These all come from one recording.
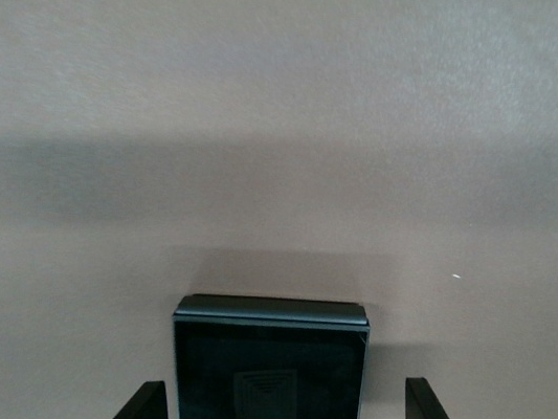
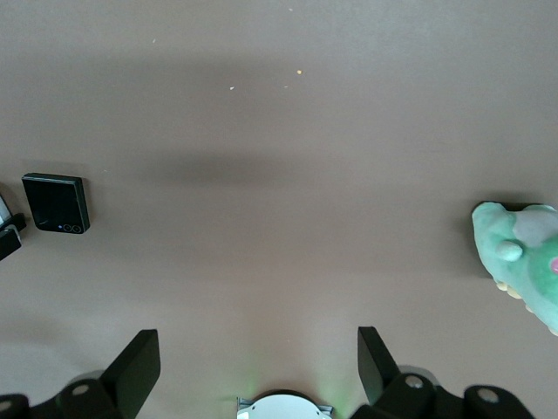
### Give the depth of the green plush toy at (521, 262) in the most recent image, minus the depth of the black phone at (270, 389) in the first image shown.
217 mm.

